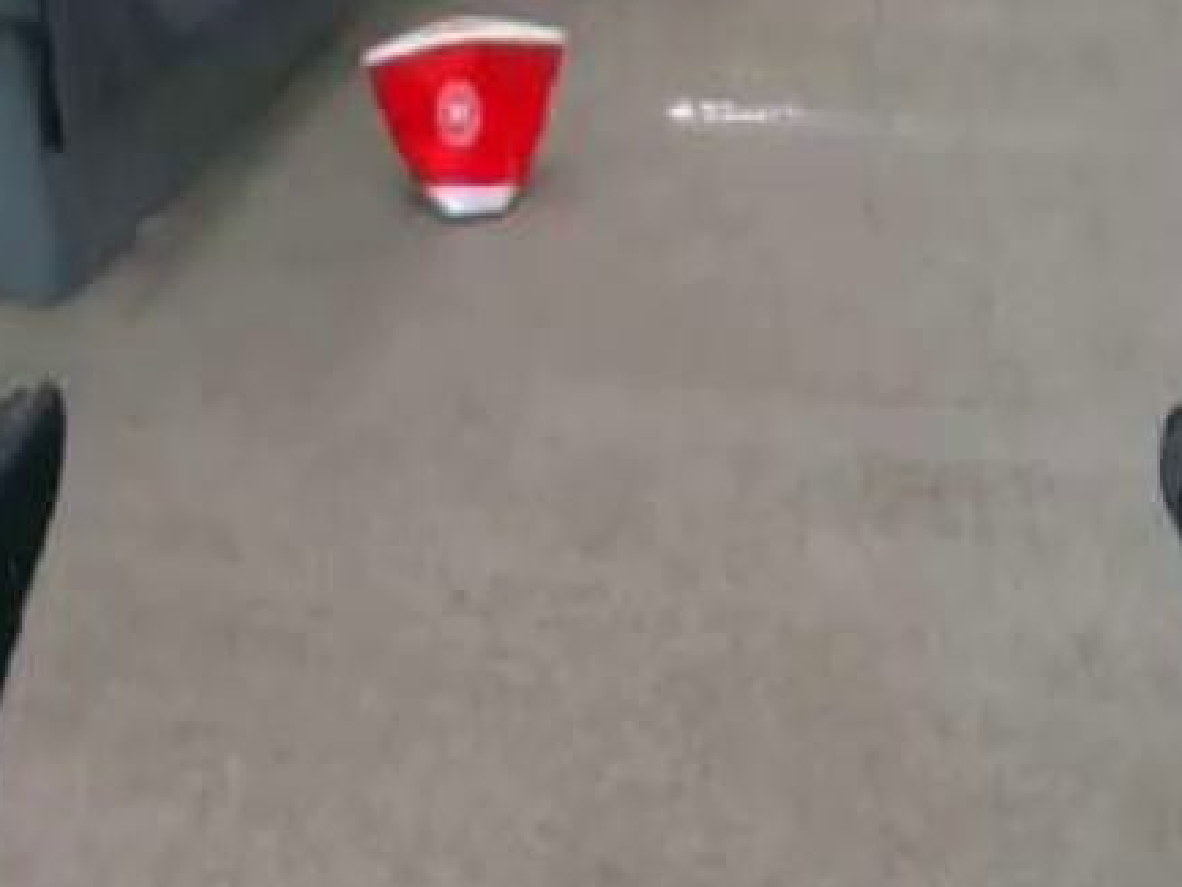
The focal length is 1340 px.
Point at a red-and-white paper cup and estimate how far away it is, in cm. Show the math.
Position in the image: (459, 85)
Edge pixels: (386, 118), (547, 118)
Size in the image = 547 − 386 = 161 px
Physical size ≈ 12.2 cm
Distance from the camera = focal length × physical size / size in the image = 1340 × 12.2 / 161 = 101.5 cm
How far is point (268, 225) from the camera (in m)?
1.01
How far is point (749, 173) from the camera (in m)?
1.03
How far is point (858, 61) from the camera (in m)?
1.19
